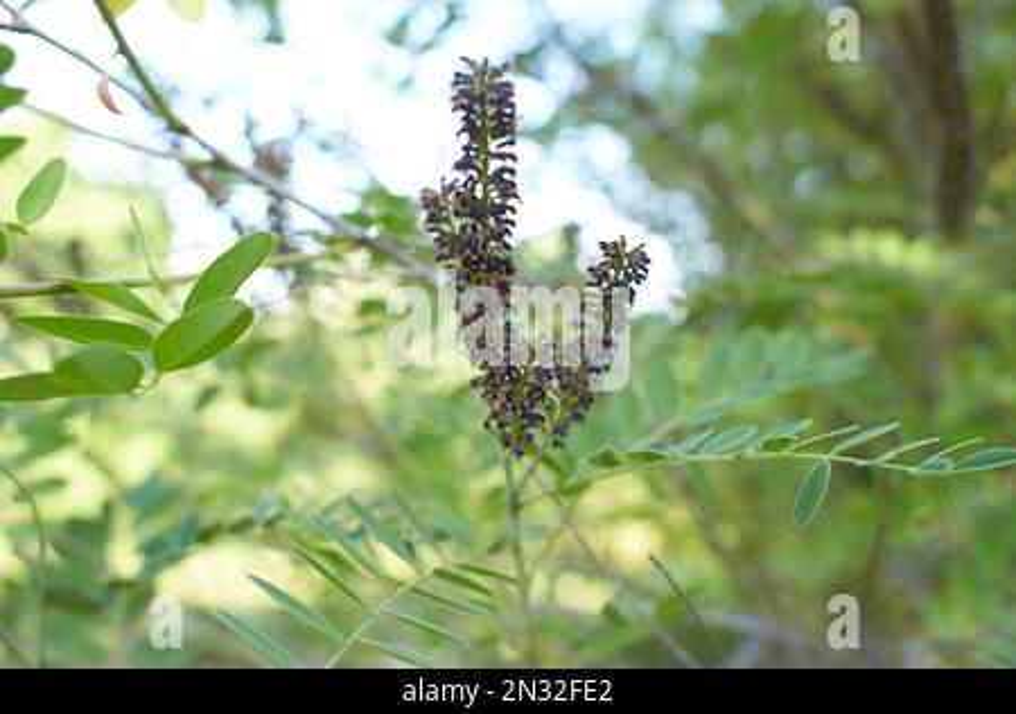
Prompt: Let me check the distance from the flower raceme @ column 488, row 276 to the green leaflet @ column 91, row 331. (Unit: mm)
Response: 110 mm.

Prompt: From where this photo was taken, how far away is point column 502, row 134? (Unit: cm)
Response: 46.0 cm.

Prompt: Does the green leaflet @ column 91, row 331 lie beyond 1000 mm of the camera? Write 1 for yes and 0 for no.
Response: 0

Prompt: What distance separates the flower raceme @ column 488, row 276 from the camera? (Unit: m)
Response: 0.463 m.

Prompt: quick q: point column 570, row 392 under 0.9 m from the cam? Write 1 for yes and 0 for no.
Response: 1

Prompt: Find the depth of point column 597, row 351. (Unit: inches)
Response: 18.9 in.

